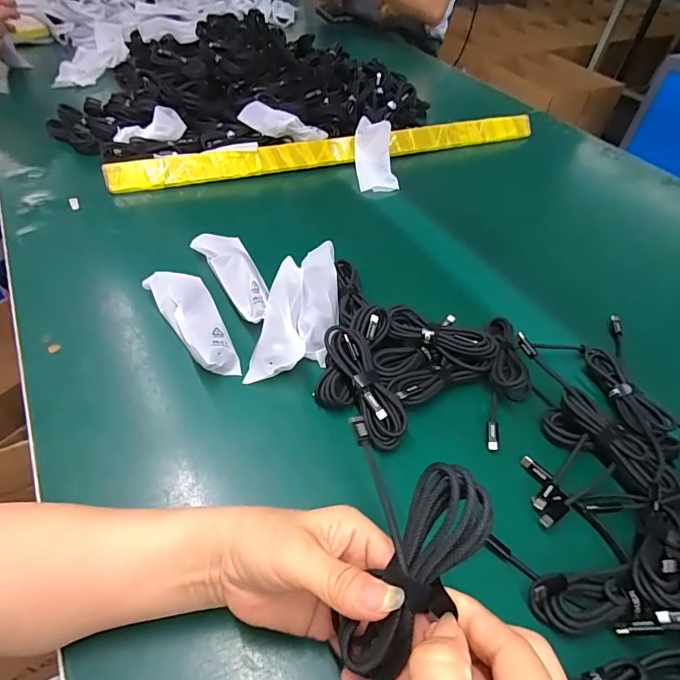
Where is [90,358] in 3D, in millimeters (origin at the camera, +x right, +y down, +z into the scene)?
(-244, 18, 434)

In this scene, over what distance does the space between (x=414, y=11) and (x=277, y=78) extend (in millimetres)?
679

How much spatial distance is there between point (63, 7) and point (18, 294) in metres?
0.98

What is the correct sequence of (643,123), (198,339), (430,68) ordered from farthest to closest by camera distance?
(643,123) > (430,68) > (198,339)

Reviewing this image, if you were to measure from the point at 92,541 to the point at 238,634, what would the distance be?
0.11 m

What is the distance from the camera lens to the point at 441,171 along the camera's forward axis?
79.6 cm

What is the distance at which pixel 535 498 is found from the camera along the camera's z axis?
35.5cm

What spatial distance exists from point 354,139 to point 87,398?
0.56m

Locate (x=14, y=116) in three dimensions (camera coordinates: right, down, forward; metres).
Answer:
(-0.627, -0.429, 0.855)

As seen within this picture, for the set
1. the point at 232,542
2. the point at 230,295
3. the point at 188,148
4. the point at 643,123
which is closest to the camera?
the point at 232,542

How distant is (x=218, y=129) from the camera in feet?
2.43

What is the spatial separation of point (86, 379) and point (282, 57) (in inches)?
28.86

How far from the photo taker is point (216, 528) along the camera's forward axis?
0.840 ft

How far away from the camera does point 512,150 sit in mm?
831

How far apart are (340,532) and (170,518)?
108mm

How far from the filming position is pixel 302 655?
0.28 m

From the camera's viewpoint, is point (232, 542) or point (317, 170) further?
point (317, 170)

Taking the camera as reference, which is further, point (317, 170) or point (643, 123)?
point (643, 123)

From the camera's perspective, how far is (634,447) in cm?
36.7

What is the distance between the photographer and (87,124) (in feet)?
2.36

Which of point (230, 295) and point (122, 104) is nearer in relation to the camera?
point (230, 295)

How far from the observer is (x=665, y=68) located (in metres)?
1.87

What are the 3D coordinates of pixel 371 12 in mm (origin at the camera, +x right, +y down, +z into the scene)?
(93, -956, 1298)
